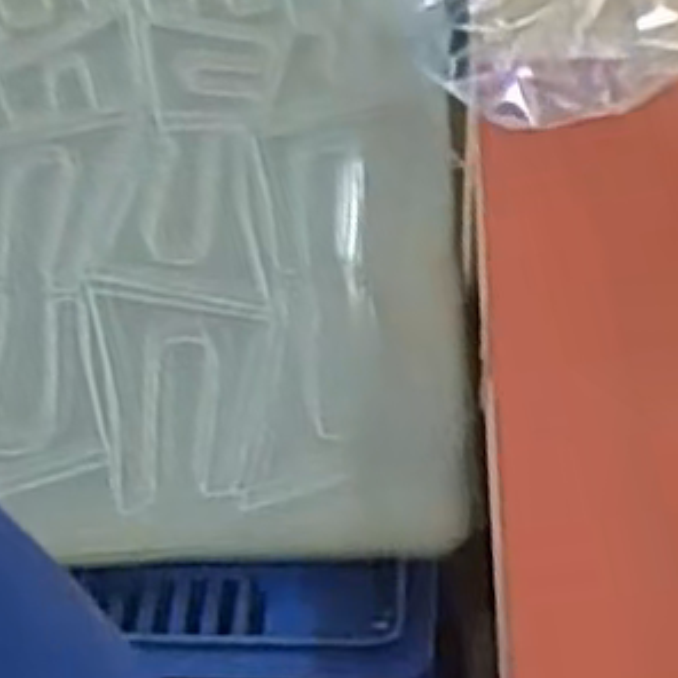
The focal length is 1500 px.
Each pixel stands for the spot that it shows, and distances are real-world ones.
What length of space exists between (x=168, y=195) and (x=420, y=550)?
320 millimetres

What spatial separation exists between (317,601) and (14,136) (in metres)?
0.405

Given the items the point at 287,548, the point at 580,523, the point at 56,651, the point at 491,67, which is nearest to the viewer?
the point at 56,651

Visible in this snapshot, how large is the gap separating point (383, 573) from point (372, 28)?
1.543 ft

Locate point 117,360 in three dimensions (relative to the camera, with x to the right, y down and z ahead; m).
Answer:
(-0.140, 0.014, 0.958)

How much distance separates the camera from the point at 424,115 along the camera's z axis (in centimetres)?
106.5

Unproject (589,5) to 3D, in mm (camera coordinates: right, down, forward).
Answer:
(134, -179, 795)

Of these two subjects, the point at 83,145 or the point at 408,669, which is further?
the point at 83,145

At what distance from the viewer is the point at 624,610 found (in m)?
0.567

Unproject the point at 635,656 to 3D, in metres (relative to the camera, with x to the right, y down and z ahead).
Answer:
(0.112, 0.120, 0.561)

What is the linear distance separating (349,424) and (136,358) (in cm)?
15.4

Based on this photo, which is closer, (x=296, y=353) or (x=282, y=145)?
(x=296, y=353)

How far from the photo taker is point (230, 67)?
1.111m

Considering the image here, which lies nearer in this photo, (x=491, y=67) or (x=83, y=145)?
(x=491, y=67)

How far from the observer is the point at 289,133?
1051 millimetres

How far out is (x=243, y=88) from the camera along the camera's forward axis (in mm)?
1098

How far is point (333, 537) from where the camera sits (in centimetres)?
86.1

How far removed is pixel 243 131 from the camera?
1053 mm

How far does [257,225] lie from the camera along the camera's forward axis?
3.288 feet

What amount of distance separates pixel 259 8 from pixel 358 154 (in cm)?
19.6

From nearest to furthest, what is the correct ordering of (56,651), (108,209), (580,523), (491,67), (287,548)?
(56,651) → (580,523) → (491,67) → (287,548) → (108,209)

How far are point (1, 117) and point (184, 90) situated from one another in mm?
130

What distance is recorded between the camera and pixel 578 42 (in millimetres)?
767
